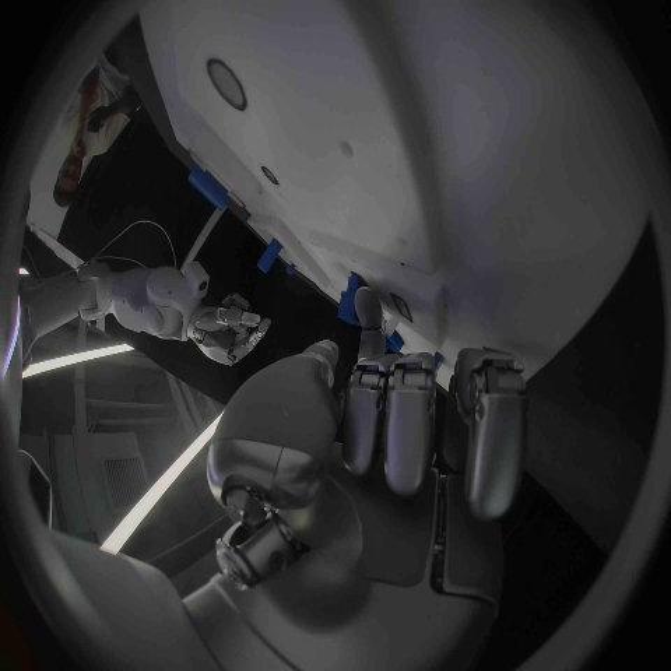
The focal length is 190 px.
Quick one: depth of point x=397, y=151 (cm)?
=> Around 3.6 cm.
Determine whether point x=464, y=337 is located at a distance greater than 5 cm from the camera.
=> Yep
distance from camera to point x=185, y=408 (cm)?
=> 213.3 cm or so.
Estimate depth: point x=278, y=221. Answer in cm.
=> Approximately 19.1 cm.
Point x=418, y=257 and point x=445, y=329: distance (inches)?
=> Looks like 2.3 in.
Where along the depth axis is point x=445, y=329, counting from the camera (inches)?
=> 4.2 in or so.
